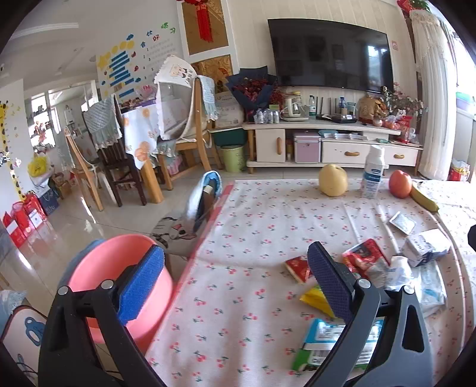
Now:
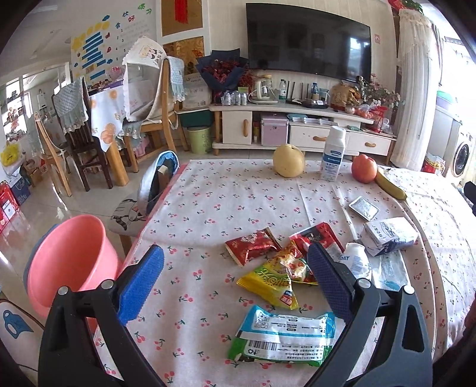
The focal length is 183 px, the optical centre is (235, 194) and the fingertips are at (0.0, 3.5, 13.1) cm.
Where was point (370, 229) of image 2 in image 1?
[411, 242]
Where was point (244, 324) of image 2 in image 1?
[307, 336]
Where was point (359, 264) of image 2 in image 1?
[403, 274]
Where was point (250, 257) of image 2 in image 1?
[309, 275]
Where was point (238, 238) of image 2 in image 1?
[297, 257]
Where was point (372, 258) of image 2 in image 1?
[413, 268]
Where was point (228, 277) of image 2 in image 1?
[290, 294]
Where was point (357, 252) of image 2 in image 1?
[401, 264]
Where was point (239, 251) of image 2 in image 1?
[300, 270]
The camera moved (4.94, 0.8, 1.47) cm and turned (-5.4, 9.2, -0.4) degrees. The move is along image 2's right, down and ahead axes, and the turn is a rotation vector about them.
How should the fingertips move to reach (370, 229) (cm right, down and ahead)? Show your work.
Same point in image 1: (411, 242)
Lens distortion: too large to triangulate
Depth by eye ≈ 23.2 cm
Right of the camera ≈ 22.0 cm
Down from the camera ≈ 5.6 cm
From the fingertips = (right, down, depth) - fingertips = (22.0, 5.6, 23.2) - (0.0, 3.5, 13.1) = (22.0, 2.1, 10.1) cm
Would the fingertips close on that exact spot? no
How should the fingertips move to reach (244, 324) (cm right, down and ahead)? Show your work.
Same point in image 1: (307, 336)
Lens distortion: too large to triangulate
Depth by eye ≈ 17.1 cm
Right of the camera ≈ 1.0 cm
Down from the camera ≈ 14.9 cm
From the fingertips = (right, down, depth) - fingertips = (1.0, 14.9, 17.1) - (0.0, 3.5, 13.1) = (1.0, 11.4, 4.0) cm
Would the fingertips close on that exact spot? no
